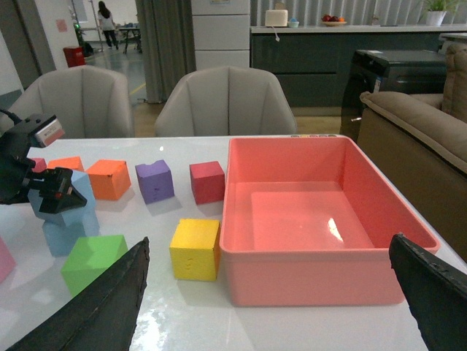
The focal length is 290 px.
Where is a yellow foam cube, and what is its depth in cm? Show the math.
Pixel: (195, 251)
Endpoints: (194, 219), (194, 279)
Apparent size = 279 - 219 = 60 px
Real size ≈ 8.5 cm
Depth = focal length · real size / apparent size = 290 · 8.5 / 60 = 41.1 cm
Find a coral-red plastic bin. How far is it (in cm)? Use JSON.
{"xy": [311, 219], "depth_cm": 52.8}
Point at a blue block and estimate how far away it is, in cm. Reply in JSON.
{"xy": [60, 238], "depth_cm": 43.6}
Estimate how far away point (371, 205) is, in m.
0.478
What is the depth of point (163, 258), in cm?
45.1
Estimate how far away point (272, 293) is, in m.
0.354
